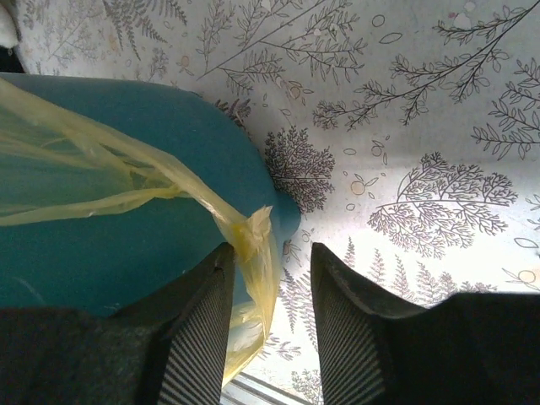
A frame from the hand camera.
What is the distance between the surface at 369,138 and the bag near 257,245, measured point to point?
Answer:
~9.2 cm
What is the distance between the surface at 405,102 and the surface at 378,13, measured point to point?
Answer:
~4.7 cm
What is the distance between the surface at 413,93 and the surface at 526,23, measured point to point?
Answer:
~4.9 cm
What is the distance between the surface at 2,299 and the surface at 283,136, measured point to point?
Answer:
~17.3 cm
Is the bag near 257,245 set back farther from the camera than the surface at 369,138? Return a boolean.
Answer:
false
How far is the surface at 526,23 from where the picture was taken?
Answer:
~13.3 cm
